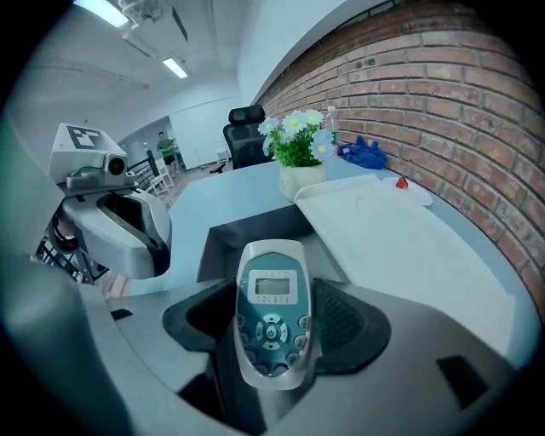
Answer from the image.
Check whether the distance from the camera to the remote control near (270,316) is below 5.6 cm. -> No.
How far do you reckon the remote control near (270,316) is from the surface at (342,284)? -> roughly 5.0 cm
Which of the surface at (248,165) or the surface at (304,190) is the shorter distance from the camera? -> the surface at (304,190)
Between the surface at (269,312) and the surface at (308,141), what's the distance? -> Somewhere around 23.9 cm.
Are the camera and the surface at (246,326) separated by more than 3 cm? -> Yes.
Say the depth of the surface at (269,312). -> Roughly 7.4 cm from the viewpoint.
